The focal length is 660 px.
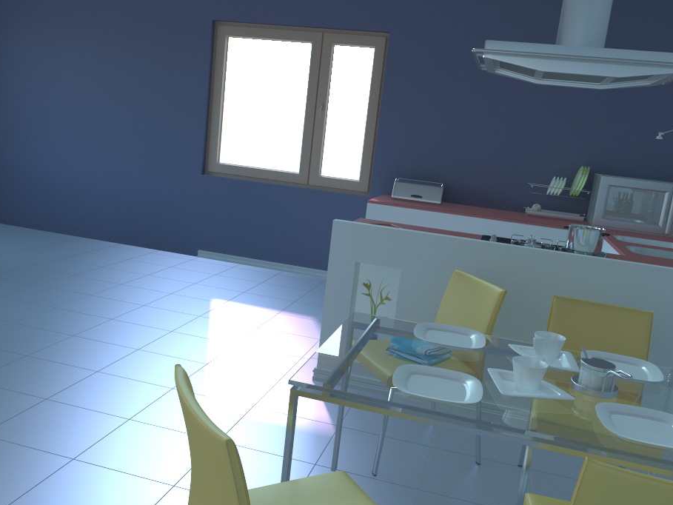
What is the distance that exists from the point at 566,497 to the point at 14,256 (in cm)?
429

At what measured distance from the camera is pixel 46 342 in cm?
330

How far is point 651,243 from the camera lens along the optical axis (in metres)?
4.14

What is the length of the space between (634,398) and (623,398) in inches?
1.3

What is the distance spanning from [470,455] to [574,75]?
1.74 m

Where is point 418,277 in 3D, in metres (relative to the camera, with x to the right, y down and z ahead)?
(0.37, 0.11, 3.00)

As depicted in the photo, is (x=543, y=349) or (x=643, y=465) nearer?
(x=643, y=465)

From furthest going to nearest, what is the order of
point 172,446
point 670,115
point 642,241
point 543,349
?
point 670,115 > point 642,241 > point 172,446 > point 543,349

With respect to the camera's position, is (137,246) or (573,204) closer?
(573,204)

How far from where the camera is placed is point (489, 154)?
4961 mm

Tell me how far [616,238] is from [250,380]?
2367 mm

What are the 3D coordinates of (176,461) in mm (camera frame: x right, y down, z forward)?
(-569, 745, 2318)

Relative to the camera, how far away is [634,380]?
1.91 meters

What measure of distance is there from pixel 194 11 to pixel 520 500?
15.1ft

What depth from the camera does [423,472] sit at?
2.45m

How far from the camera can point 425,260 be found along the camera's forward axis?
2.98 m

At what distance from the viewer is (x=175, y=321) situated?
12.7ft

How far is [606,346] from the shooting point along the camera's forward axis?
239 centimetres

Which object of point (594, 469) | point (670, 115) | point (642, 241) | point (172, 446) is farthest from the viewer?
point (670, 115)

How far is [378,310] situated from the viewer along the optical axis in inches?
135

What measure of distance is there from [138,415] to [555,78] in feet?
8.02

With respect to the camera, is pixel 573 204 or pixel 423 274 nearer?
pixel 423 274

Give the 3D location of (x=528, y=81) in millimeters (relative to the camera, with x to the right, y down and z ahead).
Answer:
(958, -853, 3303)
